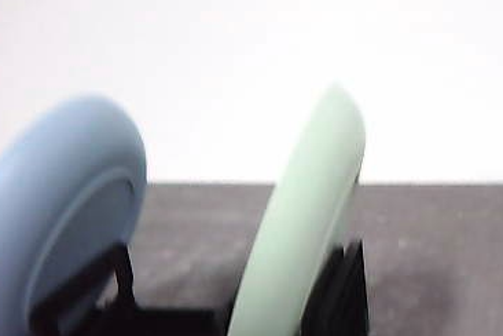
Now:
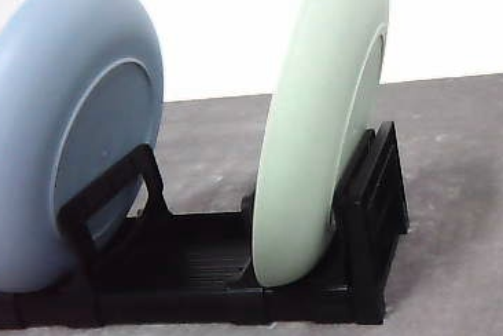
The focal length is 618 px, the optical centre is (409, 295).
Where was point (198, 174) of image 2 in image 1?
[166, 261]
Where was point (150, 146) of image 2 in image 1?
[125, 245]
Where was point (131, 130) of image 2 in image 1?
[109, 231]
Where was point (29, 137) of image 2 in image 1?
[16, 244]
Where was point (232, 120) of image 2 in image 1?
[204, 209]
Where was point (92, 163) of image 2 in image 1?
[70, 262]
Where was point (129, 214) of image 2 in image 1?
[97, 304]
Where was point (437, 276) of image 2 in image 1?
out of view
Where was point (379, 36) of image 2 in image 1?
[355, 174]
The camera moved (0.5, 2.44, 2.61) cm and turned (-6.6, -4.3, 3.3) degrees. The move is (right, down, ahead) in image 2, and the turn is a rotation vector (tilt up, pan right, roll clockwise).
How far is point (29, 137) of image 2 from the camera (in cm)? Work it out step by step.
Same point in image 1: (16, 244)
Lens distortion: small
Without the rotation = (16, 244) rotated by (6.6, 4.3, -3.3) degrees = (69, 196)
Shift in y = 196 − 137 = 59 px
Pixels from centre = 196 − 295 = -99 px
Depth = (focal length × move down − pixels from centre × move ahead) ÷ shift = (618 × 2.44 − (-99) × 2.61) ÷ 59 = (1507.92 − (-258.39)) ÷ 59 = 1766.31 ÷ 59 = 29.9 cm
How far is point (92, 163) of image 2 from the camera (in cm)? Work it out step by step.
Same point in image 1: (70, 262)
Lens distortion: small
Without the rotation = (70, 262) rotated by (6.6, 4.3, -3.3) degrees = (122, 210)
Shift in y = 210 − 163 = 47 px
Pixels from centre = 210 − 295 = -85 px
Depth = (focal length × move down − pixels from centre × move ahead) ÷ shift = (618 × 2.44 − (-85) × 2.61) ÷ 47 = (1507.92 − (-221.85)) ÷ 47 = 1729.77 ÷ 47 = 36.8 cm
